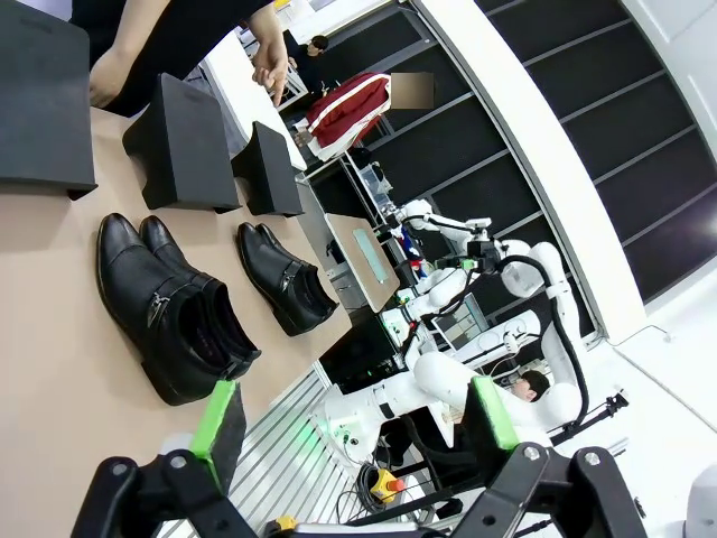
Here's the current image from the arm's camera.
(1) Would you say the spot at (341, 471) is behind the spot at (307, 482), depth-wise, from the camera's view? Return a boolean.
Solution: True
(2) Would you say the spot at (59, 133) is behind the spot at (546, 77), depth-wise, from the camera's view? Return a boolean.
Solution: False
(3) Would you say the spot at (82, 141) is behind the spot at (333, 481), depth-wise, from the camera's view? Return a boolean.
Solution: False
